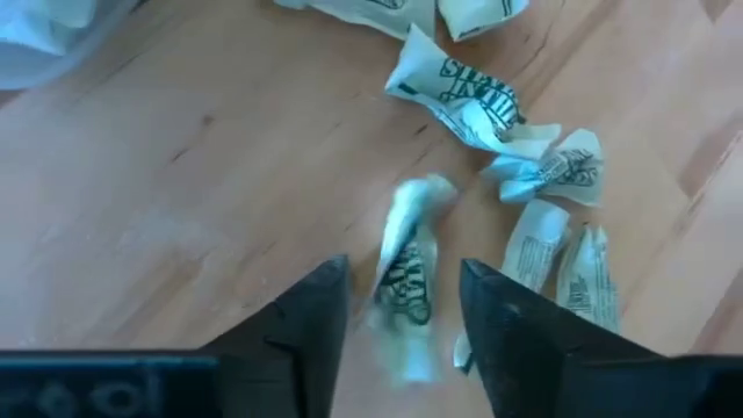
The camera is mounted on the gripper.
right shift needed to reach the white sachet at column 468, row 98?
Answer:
yes
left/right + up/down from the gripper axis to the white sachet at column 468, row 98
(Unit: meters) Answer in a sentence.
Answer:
To line the gripper up with the white sachet at column 468, row 98 in its own frame, it should move 0.017 meters right and 0.049 meters up.
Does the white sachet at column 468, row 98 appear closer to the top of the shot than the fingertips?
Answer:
Yes.
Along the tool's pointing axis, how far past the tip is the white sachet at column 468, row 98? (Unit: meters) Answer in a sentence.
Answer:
Along where the gripper points, the separation between its tips and the white sachet at column 468, row 98 is 0.018 meters.
